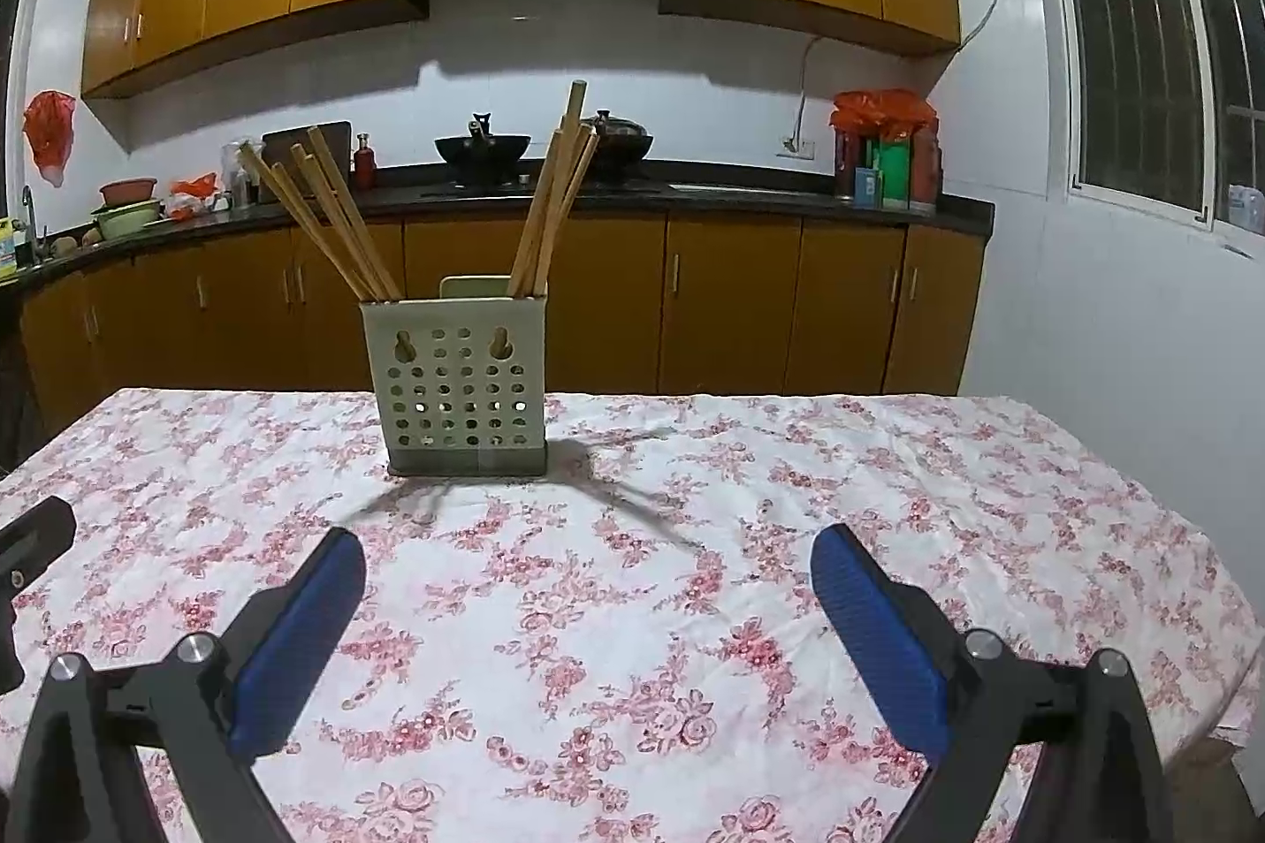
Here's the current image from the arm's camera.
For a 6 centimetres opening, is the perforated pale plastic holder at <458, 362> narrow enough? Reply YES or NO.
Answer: NO.
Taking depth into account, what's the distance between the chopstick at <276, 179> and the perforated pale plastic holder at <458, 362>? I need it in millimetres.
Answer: Roughly 180 millimetres in a straight line.
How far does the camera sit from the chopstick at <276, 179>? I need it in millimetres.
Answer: Close to 279 millimetres.
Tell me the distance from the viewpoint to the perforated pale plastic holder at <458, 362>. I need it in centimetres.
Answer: Looks like 37.9 centimetres.
